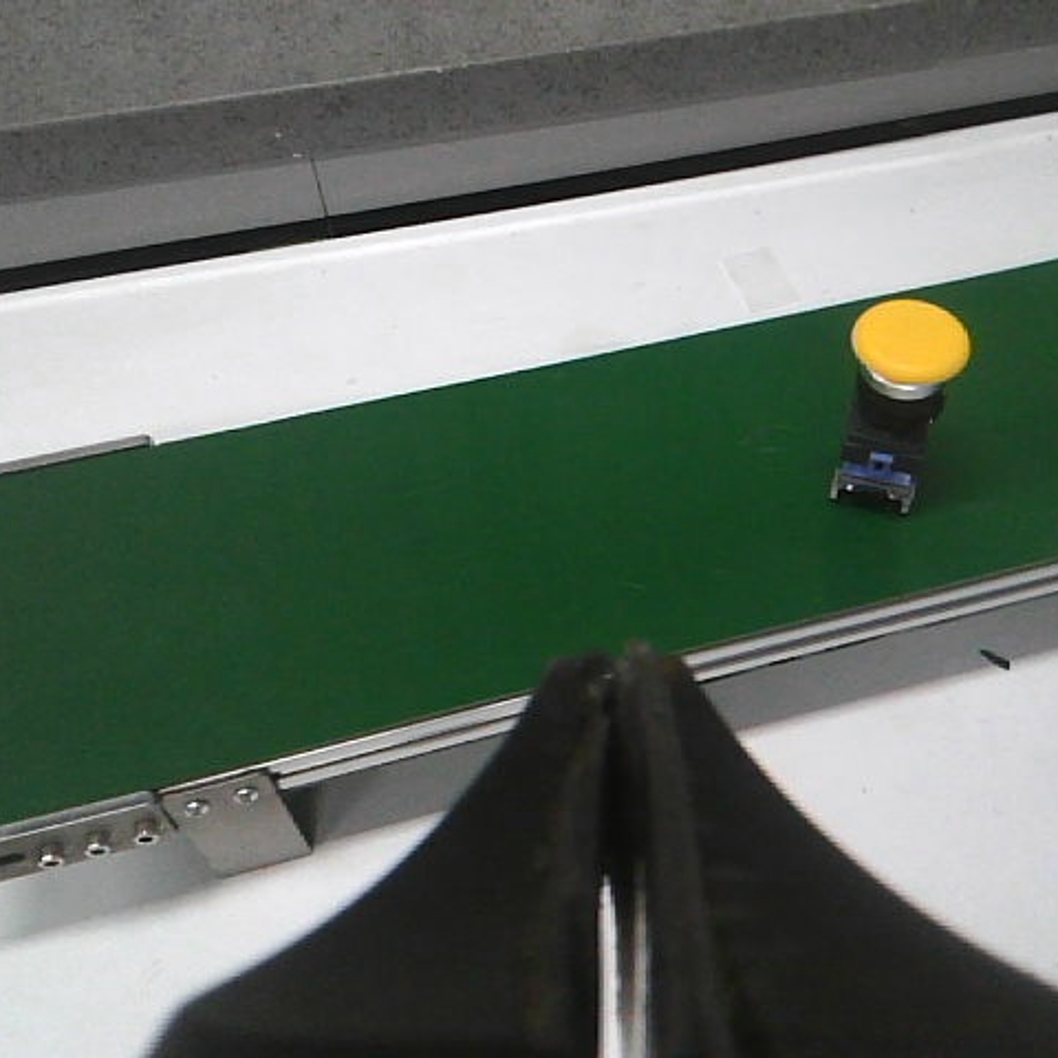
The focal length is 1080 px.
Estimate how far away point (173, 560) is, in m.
0.397
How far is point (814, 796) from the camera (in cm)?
41.2
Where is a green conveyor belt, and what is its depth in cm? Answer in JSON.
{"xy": [166, 616], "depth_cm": 38.3}
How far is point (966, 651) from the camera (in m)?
0.449
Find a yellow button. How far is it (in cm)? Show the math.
Location: (907, 340)
Edges: (851, 342), (968, 342)
Apparent span = 968 - 851 = 117 px
Actual span ≈ 3.6 cm
Depth = focal length * actual span / apparent span = 1080 * 3.6 / 117 = 33.2 cm
